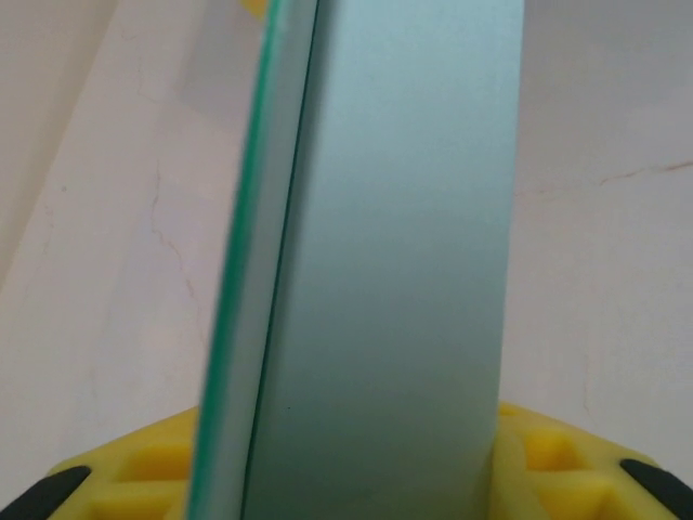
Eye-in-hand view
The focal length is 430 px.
Question: Tell me if the box at (390, 272) is beyond 100 mm from the camera. Answer yes or no.
Answer: No.

Question: The surface at (613, 250) and the surface at (335, 309): which is further from the camera?
Answer: The surface at (613, 250).

Question: The box at (390, 272) is how far from the surface at (296, 313)? No need to be exact.
Answer: About 15 mm.

